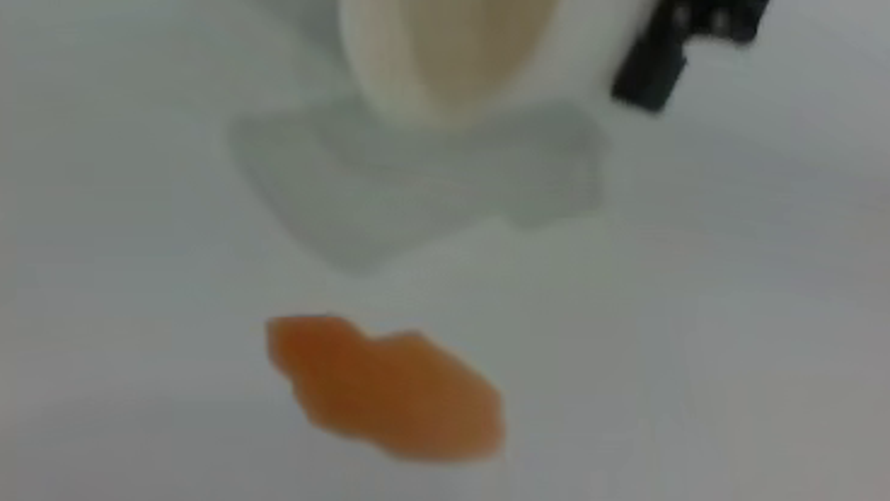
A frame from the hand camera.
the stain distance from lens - 353mm
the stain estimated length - 57mm
